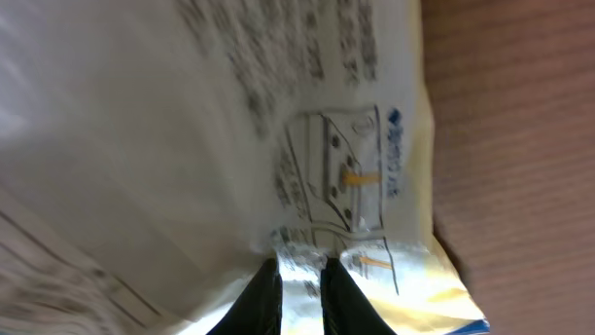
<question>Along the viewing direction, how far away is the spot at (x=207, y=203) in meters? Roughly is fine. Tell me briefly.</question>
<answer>It's 0.09 m away.</answer>
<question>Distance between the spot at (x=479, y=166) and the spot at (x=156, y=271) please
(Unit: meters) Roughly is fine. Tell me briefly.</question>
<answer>0.10 m</answer>
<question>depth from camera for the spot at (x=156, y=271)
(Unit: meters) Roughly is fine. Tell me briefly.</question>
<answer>I'd say 0.10 m.</answer>
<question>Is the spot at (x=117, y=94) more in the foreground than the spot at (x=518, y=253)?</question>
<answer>yep</answer>
